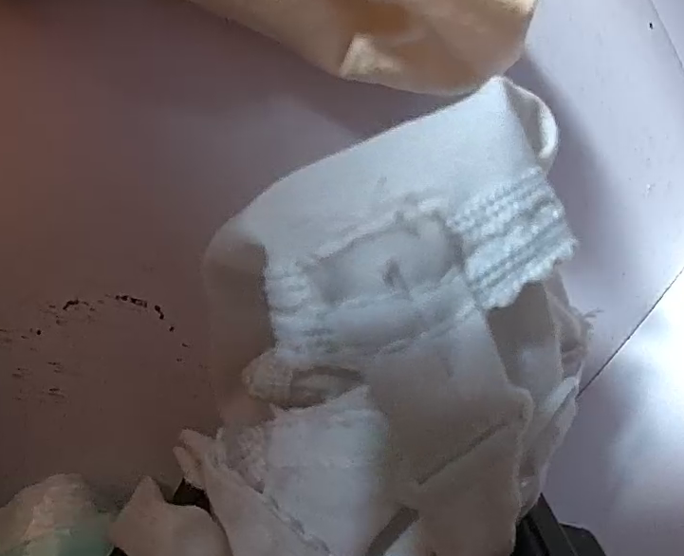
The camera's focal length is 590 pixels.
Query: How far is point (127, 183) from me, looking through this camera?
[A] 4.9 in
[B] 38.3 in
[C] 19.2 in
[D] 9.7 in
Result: [A]
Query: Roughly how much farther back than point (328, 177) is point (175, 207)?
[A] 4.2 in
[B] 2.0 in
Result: [B]
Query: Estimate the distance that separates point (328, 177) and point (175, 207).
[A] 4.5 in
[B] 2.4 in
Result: [B]
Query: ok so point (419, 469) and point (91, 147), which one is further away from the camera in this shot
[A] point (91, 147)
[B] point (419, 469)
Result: [A]
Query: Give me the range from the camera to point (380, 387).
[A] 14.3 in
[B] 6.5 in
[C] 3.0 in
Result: [C]
